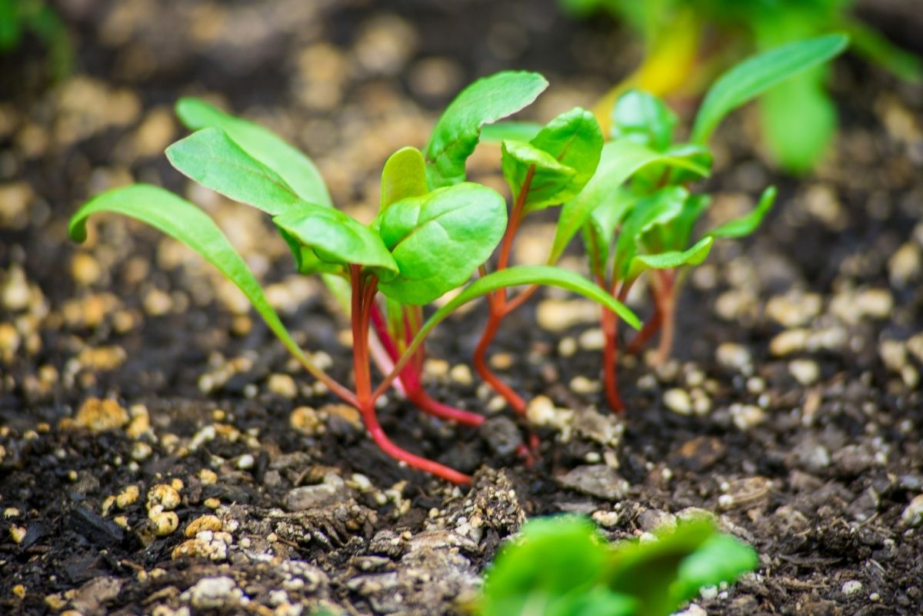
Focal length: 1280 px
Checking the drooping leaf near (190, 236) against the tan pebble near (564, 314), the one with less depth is the drooping leaf.
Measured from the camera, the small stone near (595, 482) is 147 millimeters away.
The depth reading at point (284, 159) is 150 millimeters.
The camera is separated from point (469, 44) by 234 millimeters.
